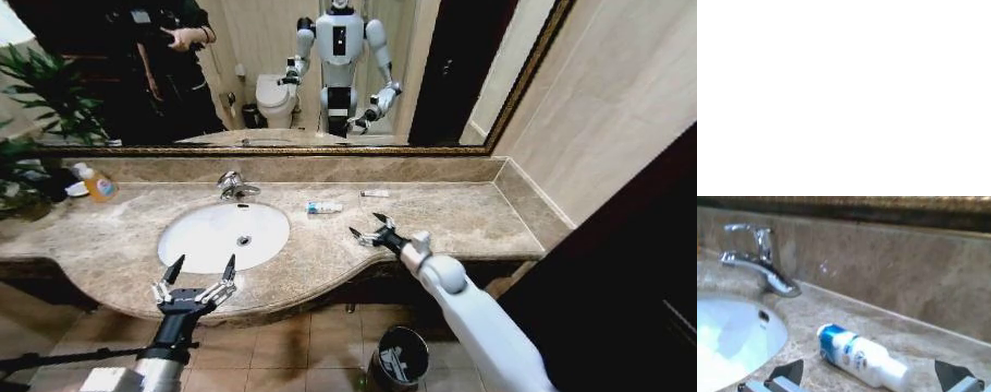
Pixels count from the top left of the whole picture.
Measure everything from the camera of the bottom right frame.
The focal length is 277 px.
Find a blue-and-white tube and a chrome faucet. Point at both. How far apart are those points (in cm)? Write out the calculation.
Blue-and-white tube: pixel (861, 357), depth: about 35.6 cm
Chrome faucet: pixel (761, 263), depth: about 62.7 cm
Gap across the image: about 24.2 cm
Depth gap = 62.7 - 35.6 = 27.1 cm
Distance = sqrt(gap across the image^2 + depth gap^2) = sqrt(24.2^2 + 27.1^2) = 36.3 cm
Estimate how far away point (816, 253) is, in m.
0.68
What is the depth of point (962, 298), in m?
0.45
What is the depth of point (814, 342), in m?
0.46
